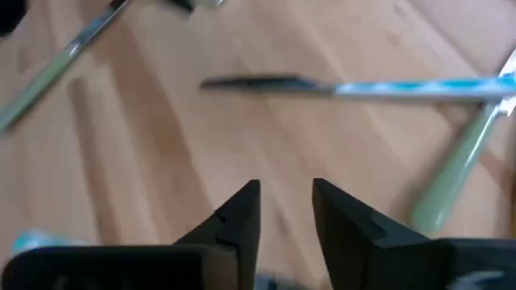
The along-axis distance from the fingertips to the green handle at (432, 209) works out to 1.9 in.
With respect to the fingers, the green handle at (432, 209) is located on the right.
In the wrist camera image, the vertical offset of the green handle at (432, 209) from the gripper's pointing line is 1.7 in down.
